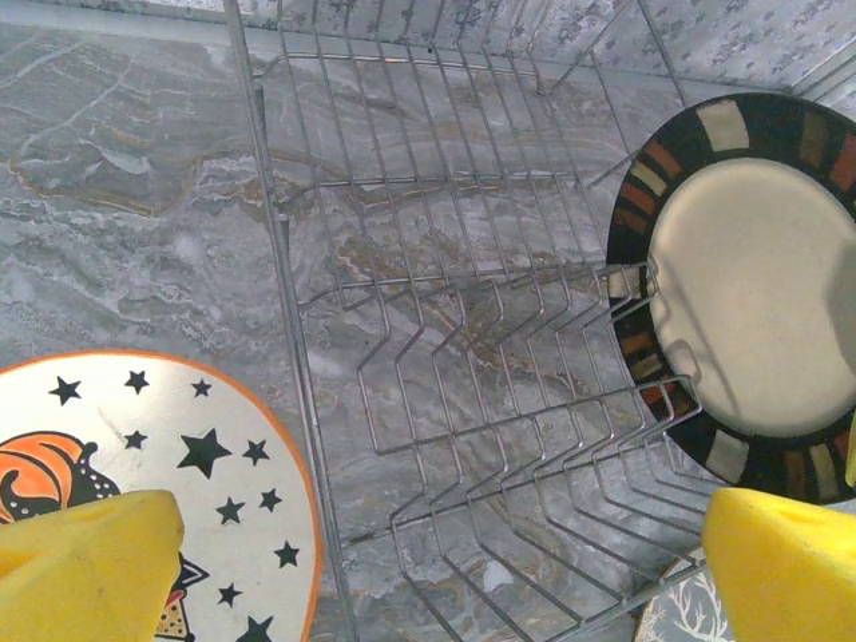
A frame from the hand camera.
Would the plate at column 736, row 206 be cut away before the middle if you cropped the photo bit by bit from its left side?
no
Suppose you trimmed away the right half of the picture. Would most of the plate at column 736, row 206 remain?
no
